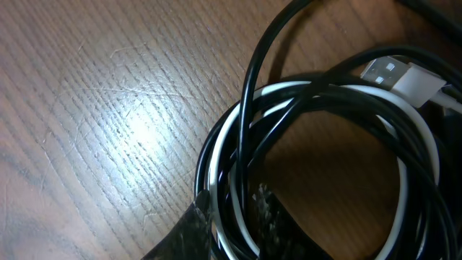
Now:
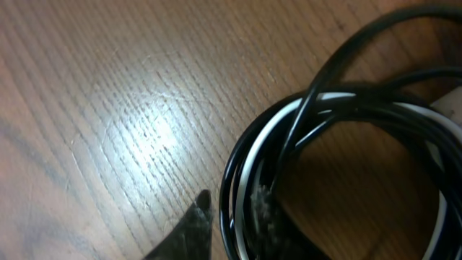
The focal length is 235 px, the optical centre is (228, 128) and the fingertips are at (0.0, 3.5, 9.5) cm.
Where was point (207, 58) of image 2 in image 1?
[176, 50]
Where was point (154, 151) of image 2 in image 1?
[129, 147]
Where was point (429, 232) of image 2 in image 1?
[394, 207]
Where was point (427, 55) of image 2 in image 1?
[387, 34]
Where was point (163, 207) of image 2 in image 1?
[141, 202]
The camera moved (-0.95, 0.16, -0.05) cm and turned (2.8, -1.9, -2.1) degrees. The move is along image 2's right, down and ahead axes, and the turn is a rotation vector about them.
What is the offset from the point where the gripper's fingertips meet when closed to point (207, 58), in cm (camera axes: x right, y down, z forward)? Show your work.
Same point in image 1: (176, 50)
Lens distortion: small
Without the rotation = (176, 50) rotated by (-2.8, 1.9, 2.1) degrees = (187, 61)
Shift in x = 187 - 207 = -20 px
Pixels from centre = 187 - 228 = -41 px
Depth = (focal length * move right - pixels from centre * move ahead) / shift = (235 * (-0.95) - (-41) * (-0.05)) / (-20) = (-223.25 - 2.05) / (-20) = -225.3 / (-20) = 11.3 cm
Right of the camera = (x - centre x) * depth / focal length = (207 - 228) * 11.3 / 235 = -1.0 cm
Down from the camera = (y - centre y) * depth / focal length = (58 - 128) * 11.3 / 235 = -3.4 cm
From the fingertips = (right, down, depth) - fingertips = (-1.0, -3.4, 11.3) - (0.0, 3.5, 9.5) = (-1.0, -6.9, 1.8) cm
If I closed now, would that point be between the fingertips? no
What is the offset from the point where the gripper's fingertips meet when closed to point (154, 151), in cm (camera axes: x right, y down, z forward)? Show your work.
Same point in image 1: (129, 147)
Lens distortion: small, but the point shifts too little to triangulate reliably
Estimated depth ≈ 12.3 cm
Right of the camera = (x - centre x) * depth / focal length = (154 - 228) * 12.3 / 235 = -3.9 cm
Down from the camera = (y - centre y) * depth / focal length = (151 - 128) * 12.3 / 235 = 1.2 cm
From the fingertips = (right, down, depth) - fingertips = (-3.9, 1.2, 12.3) - (0.0, 3.5, 9.5) = (-3.9, -2.3, 2.8) cm
If I closed now, would that point be between the fingertips? no
